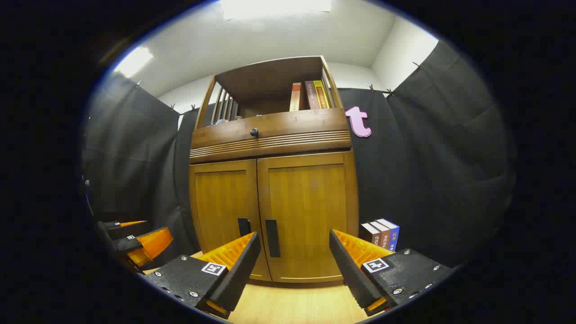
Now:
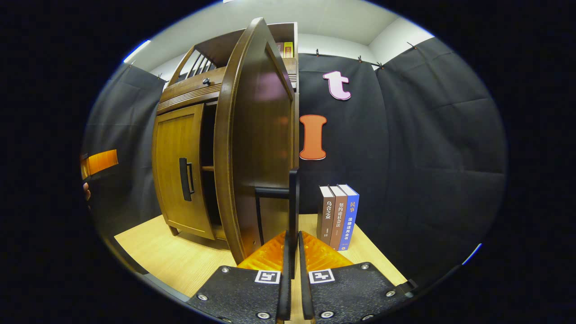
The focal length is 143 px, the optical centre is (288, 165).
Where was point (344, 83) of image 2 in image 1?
[363, 119]
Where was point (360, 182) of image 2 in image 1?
[392, 214]
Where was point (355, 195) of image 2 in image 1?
[396, 227]
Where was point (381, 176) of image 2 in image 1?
[405, 203]
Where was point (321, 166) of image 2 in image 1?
hidden
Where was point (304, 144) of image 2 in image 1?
hidden
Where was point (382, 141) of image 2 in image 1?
[403, 171]
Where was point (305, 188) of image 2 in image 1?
hidden
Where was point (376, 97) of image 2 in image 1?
[393, 128]
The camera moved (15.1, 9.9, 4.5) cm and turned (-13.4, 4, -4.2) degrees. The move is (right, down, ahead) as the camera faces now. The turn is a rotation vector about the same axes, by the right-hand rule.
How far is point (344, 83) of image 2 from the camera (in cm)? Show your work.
Same point in image 1: (363, 119)
Lens distortion: too large to triangulate
Depth by eye: about 84.5 cm
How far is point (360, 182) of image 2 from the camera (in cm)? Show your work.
Same point in image 1: (392, 214)
Lens distortion: too large to triangulate
Depth by eye: about 88.1 cm
